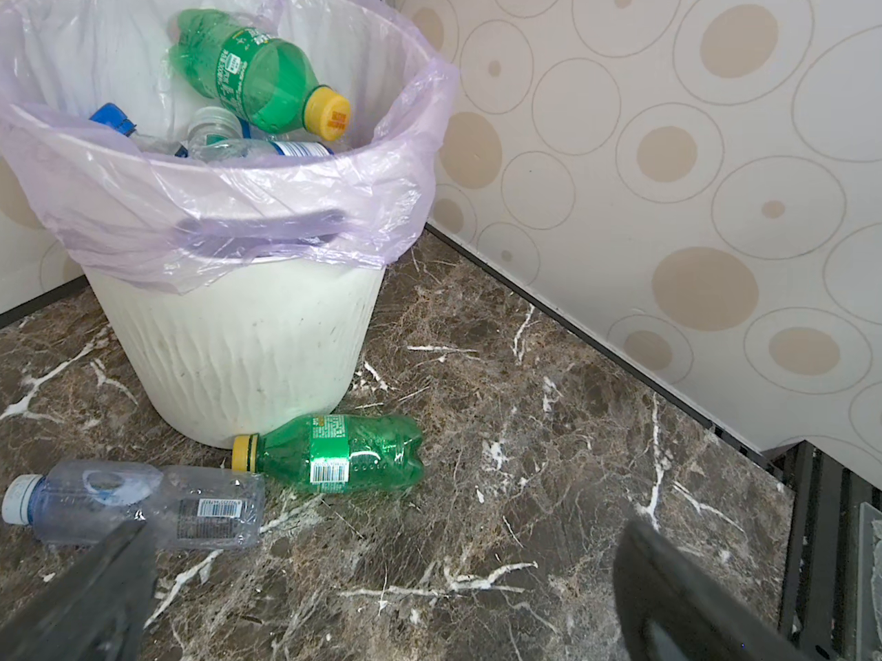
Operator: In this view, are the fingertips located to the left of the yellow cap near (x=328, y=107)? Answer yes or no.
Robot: No.
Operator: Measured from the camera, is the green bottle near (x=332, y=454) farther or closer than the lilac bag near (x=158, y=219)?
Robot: Farther.
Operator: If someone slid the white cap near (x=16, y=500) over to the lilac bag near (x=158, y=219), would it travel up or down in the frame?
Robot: Up.
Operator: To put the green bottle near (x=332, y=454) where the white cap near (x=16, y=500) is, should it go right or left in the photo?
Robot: Left.
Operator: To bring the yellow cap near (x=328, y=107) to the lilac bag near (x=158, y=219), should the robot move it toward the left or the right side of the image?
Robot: Left.
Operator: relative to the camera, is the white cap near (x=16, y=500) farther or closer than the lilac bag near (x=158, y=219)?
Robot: Farther.
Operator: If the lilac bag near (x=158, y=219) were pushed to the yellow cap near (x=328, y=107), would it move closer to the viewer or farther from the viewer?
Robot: Farther.
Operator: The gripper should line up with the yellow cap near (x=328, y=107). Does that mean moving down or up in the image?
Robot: Up.
